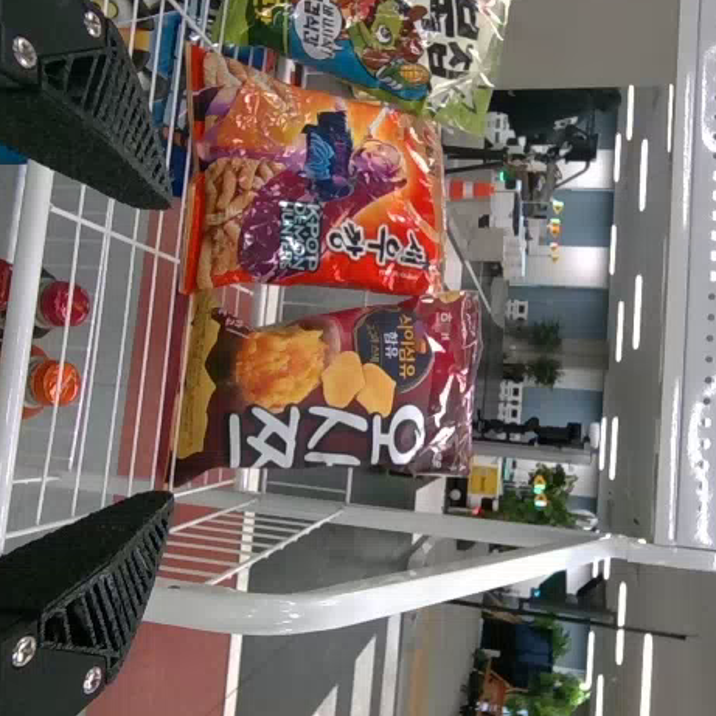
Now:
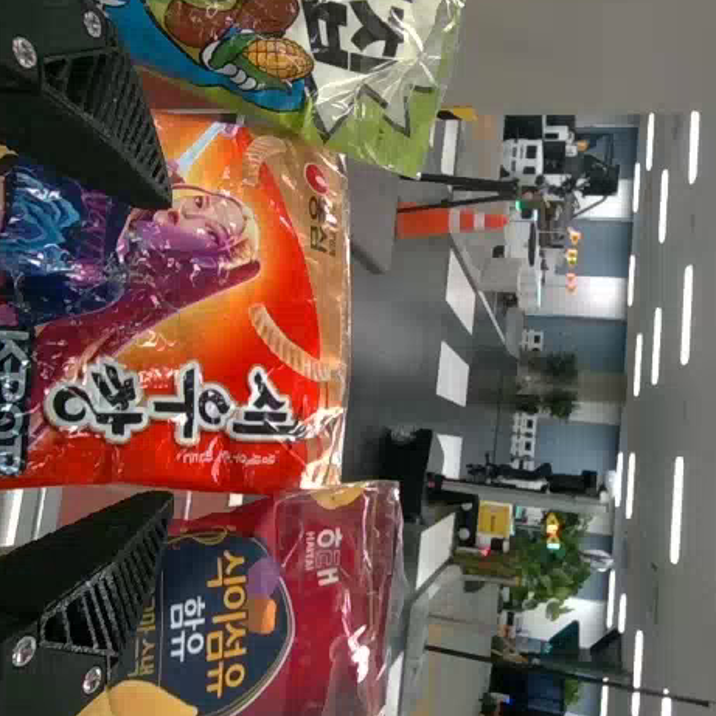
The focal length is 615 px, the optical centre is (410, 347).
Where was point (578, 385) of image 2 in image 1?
[562, 353]
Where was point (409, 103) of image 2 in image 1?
[474, 95]
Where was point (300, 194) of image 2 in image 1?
[422, 145]
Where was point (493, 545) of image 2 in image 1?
[483, 505]
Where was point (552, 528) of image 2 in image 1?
[539, 488]
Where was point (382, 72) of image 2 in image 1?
[463, 78]
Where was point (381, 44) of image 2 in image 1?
[462, 64]
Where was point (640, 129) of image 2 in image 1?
[621, 99]
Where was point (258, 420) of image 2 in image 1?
[411, 256]
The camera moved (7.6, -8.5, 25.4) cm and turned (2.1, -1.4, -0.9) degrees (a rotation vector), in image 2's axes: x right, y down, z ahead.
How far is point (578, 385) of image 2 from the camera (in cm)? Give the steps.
Same point in image 1: (562, 353)
Lens distortion: small
Without the rotation = (562, 353) rotated by (-2.1, 1.4, 0.9) degrees = (578, 378)
Shift in y = 378 − 385 = -7 px, too small to triangulate
Depth ≈ 698.9 cm
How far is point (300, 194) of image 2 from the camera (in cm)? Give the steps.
Same point in image 1: (422, 145)
Lens distortion: small
Without the rotation = (422, 145) rotated by (-2.1, 1.4, 0.9) degrees = (440, 170)
Shift in x = 440 − 300 = 140 px
Pixels from centre = 440 − 410 = 30 px
Depth = (focal length × move right − pixels from centre × move ahead) / shift = (615 × 7.6 − 30 × 25.4) / 140 = (4674 − 762) / 140 = 3912 / 140 = 27.9 cm
